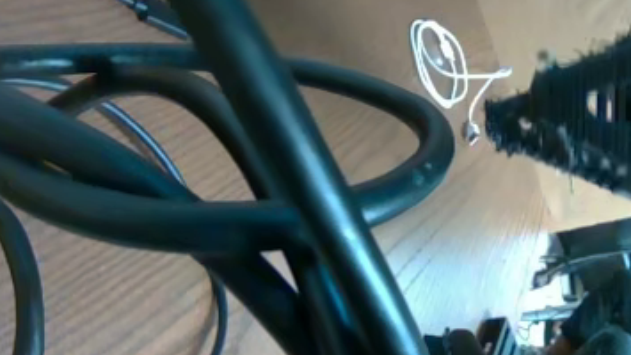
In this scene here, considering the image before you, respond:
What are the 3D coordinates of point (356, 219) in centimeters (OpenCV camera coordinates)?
(0.5, 0.5, 6.4)

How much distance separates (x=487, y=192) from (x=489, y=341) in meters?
0.194

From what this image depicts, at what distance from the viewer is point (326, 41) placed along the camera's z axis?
0.453 metres

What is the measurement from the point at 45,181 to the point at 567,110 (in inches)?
4.94

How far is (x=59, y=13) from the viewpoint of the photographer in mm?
277

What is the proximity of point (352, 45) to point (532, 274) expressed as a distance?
1.453 feet

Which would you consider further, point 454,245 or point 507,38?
point 507,38

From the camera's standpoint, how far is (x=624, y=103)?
0.142 m

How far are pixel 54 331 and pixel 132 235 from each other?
7.90 inches

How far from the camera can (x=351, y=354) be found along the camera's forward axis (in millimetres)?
67

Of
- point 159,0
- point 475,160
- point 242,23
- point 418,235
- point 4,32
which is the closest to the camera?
point 242,23

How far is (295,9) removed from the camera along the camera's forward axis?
1.404 feet

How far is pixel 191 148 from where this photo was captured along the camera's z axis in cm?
32.1

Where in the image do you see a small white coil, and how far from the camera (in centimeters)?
[441,63], 64.3 centimeters

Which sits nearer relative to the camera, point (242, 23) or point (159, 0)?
point (242, 23)

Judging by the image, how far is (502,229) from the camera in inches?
27.10

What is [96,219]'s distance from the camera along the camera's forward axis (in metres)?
0.070

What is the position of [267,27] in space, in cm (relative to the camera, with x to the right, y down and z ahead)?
(-3.1, -10.1, 39.5)
